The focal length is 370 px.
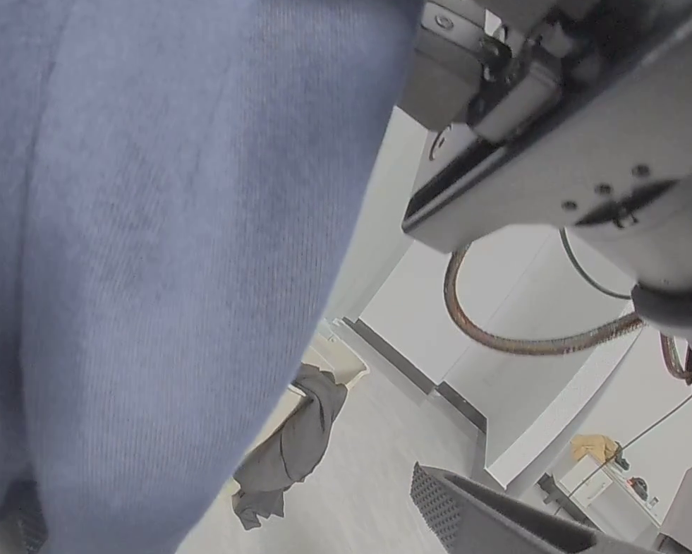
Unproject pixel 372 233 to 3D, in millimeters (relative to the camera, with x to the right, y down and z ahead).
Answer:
(140, -223, 1918)

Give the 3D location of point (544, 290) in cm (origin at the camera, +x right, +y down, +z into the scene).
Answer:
(124.0, 7.4, 225.5)

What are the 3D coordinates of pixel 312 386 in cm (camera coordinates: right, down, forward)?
(-4.5, 16.4, 53.9)

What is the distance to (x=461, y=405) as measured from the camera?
2498mm

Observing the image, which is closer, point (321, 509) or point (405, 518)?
point (321, 509)

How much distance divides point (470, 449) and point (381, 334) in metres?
0.914

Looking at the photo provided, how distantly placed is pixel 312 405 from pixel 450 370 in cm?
216.2

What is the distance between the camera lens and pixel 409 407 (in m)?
1.946

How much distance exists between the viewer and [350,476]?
3.446 ft

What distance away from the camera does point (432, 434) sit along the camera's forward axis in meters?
1.820

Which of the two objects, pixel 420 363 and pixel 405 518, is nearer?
pixel 405 518

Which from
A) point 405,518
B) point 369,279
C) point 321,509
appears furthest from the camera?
point 369,279

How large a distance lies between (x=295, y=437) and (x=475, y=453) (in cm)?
182.2

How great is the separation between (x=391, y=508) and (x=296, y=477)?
0.658 m

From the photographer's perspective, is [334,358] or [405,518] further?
[405,518]

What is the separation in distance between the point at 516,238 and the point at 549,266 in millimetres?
263

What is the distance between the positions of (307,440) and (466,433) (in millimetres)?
1980

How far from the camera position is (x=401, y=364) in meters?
2.464

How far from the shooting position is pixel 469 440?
2.107 metres

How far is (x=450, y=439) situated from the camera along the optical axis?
1.940 m

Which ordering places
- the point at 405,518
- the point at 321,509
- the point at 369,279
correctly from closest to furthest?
the point at 321,509, the point at 405,518, the point at 369,279

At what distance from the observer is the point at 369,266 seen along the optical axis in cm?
215.9

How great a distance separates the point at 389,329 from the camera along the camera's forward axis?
248.9 cm
